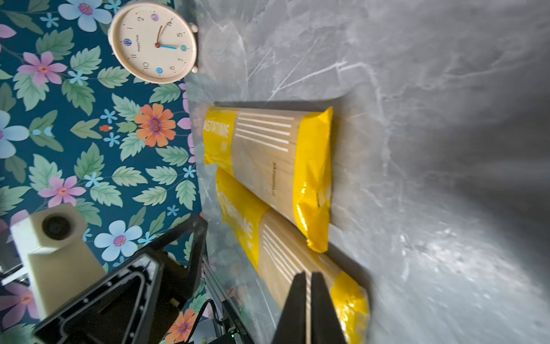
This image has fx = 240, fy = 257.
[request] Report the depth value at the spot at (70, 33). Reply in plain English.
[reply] Relative to the camera, the spot at (70, 33) sits at a depth of 567mm.
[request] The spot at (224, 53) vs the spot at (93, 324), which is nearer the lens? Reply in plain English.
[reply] Comparing the spot at (224, 53) with the spot at (93, 324), the nearer to the camera is the spot at (93, 324).
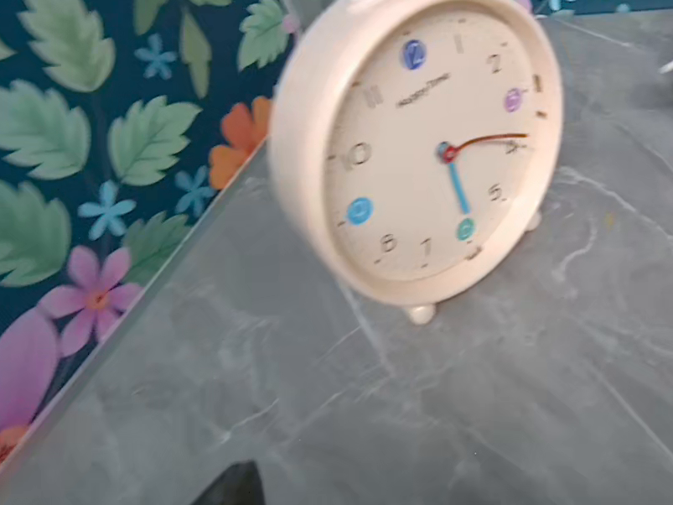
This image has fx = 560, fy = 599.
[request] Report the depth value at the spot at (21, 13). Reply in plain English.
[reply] Relative to the camera, the spot at (21, 13) sits at a depth of 352mm.
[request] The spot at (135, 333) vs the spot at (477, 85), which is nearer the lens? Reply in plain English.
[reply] Comparing the spot at (135, 333) with the spot at (477, 85), the nearer to the camera is the spot at (477, 85).
